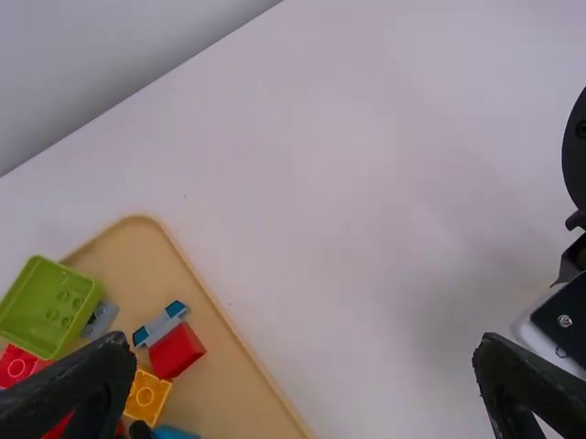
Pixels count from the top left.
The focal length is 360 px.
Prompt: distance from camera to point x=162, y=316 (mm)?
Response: 296mm

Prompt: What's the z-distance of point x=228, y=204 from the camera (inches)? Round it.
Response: 14in

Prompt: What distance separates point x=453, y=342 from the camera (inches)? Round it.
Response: 11in

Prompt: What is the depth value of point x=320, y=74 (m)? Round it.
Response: 0.39m

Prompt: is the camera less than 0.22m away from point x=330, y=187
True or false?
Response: false

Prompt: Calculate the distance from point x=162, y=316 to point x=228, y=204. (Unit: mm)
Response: 117mm

